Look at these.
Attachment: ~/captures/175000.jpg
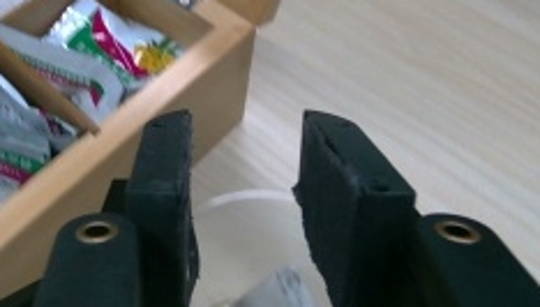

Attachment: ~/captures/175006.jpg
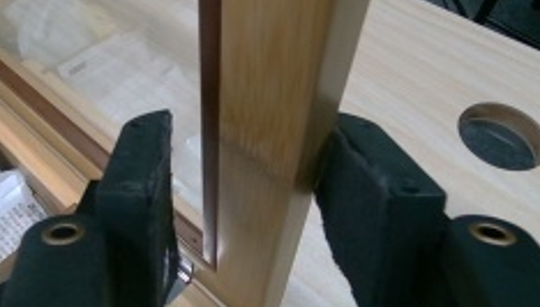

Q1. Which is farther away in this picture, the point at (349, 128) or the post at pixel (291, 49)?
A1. The point at (349, 128).

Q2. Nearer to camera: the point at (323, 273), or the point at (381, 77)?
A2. The point at (323, 273).

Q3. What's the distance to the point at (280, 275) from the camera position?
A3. Around 5.5 in.

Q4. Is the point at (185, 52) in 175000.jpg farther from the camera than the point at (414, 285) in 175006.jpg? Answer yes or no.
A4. Yes.

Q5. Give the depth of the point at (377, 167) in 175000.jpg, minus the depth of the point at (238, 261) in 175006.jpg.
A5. -2.1 in.

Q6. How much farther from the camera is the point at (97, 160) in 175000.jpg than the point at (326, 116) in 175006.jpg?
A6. 3.3 in.

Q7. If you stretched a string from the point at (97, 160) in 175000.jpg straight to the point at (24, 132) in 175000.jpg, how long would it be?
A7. Around 1.1 in.

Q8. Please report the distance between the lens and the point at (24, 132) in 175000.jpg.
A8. Around 6.6 in.

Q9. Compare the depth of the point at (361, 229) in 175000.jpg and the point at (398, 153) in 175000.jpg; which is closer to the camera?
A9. The point at (361, 229) in 175000.jpg.

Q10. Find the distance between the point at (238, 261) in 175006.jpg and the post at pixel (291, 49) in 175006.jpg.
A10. Around 3.1 in.

